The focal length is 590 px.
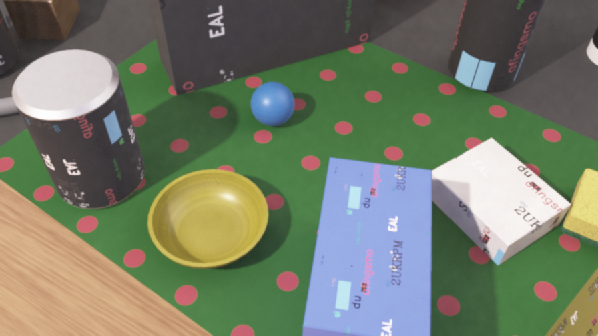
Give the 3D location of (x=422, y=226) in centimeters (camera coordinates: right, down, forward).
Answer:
(7.9, 3.7, 37.6)

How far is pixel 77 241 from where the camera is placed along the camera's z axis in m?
1.199

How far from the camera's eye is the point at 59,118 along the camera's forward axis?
39.7cm

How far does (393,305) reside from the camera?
340 mm

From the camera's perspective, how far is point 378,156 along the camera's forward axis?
1.713ft

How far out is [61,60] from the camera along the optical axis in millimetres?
431

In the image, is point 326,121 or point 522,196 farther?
point 326,121

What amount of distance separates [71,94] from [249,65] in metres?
0.211

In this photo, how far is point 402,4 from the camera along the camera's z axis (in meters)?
0.675

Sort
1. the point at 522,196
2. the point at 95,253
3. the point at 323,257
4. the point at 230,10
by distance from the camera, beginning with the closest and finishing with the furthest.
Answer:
the point at 323,257 → the point at 522,196 → the point at 230,10 → the point at 95,253

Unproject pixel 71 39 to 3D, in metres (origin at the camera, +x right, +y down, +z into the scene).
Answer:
(-0.242, -0.137, 0.623)

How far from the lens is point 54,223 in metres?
1.226

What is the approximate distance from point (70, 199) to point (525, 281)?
360mm

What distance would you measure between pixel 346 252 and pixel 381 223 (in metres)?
0.032

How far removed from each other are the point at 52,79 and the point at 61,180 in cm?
8.1

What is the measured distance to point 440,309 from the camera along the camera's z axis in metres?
0.426

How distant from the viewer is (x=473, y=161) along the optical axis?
1.578 feet

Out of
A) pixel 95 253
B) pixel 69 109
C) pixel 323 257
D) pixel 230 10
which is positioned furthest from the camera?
pixel 95 253

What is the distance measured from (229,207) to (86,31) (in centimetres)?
29.4

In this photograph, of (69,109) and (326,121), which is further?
(326,121)

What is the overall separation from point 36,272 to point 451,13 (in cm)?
92.4

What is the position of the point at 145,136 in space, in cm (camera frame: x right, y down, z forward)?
(-14.0, -2.9, 53.3)

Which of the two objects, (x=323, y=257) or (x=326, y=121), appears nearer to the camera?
(x=323, y=257)
